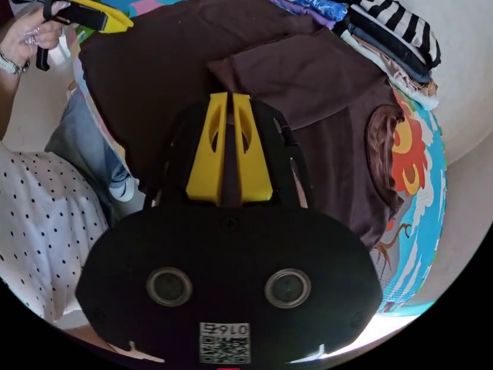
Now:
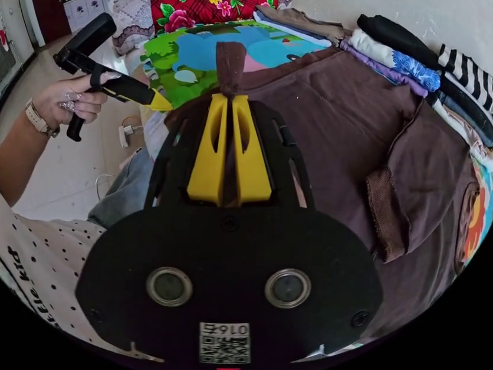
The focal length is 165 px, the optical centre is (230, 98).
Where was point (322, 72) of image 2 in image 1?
[215, 4]
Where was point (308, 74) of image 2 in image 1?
[199, 6]
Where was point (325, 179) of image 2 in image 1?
[180, 68]
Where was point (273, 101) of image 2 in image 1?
[159, 26]
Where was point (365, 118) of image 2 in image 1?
[240, 33]
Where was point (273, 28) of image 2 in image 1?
out of view
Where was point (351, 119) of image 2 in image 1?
[224, 33]
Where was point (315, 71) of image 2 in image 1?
[207, 4]
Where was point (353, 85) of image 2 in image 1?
[242, 13]
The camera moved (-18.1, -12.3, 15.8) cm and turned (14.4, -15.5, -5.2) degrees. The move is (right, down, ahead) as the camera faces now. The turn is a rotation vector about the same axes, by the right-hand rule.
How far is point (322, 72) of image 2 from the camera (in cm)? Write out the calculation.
In image 1: (215, 4)
Lens distortion: too large to triangulate
Depth ~ 52.2 cm
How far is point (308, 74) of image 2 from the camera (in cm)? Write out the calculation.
In image 1: (199, 6)
Lens distortion: too large to triangulate
Depth ~ 50.8 cm
